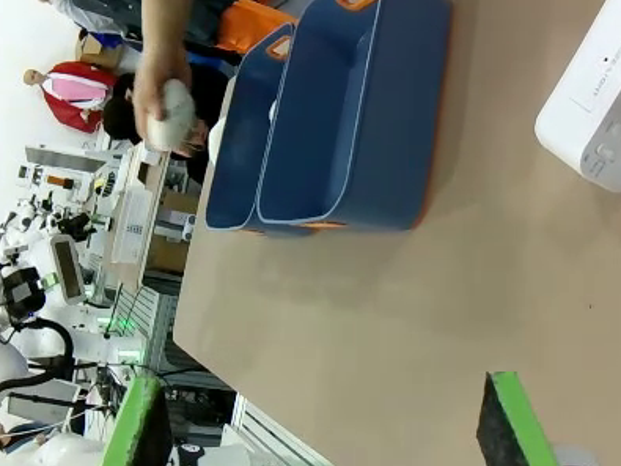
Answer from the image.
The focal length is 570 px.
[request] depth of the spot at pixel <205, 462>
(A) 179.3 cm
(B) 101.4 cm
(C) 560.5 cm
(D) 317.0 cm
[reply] (B) 101.4 cm
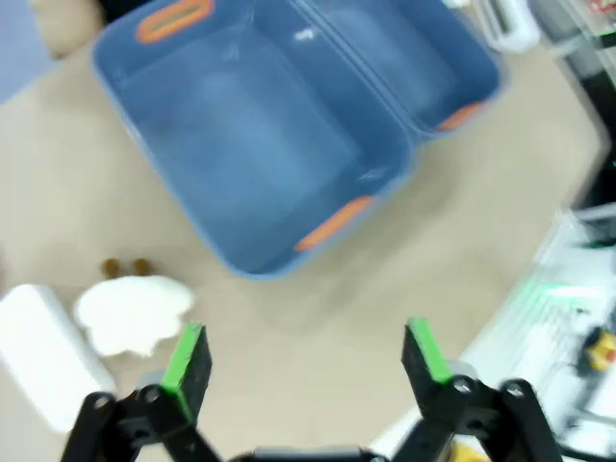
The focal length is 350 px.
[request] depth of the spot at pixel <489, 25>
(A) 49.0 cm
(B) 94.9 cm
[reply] (A) 49.0 cm
